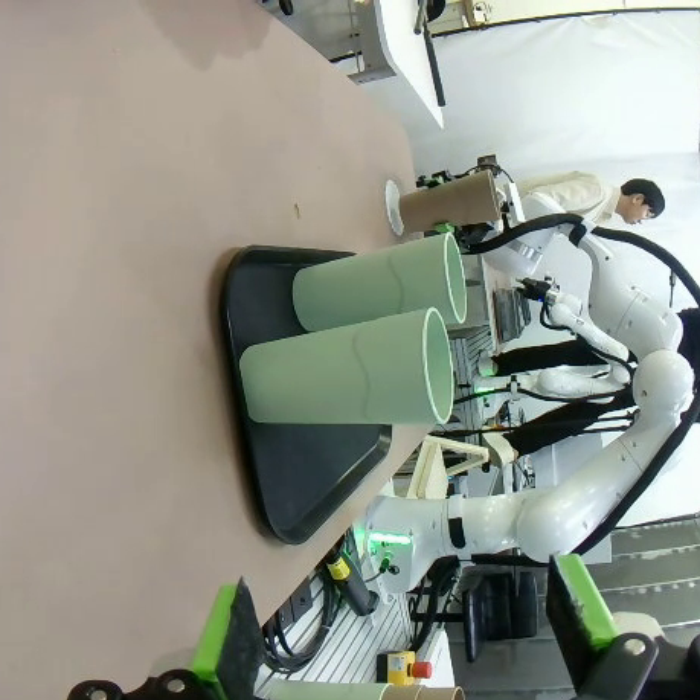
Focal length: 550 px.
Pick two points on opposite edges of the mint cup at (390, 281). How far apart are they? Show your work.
True size: about 16.0 cm
Edge pixels: (294, 286), (464, 278)
Apparent size = sqrt((464 - 294)^2 + (286 - 278)^2) = 170 px
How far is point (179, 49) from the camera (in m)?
0.36
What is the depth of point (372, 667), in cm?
89.8
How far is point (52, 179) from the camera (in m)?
0.24
